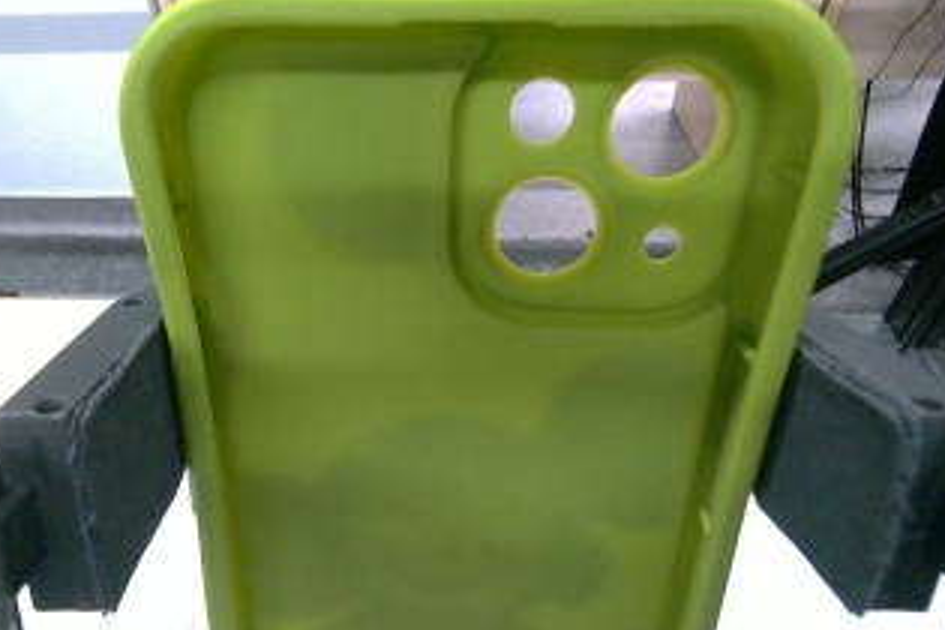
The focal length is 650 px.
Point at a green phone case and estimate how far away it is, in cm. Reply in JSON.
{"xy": [481, 364], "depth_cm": 8.3}
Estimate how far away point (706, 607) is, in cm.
8.5
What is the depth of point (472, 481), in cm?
8.9
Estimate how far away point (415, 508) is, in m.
0.091
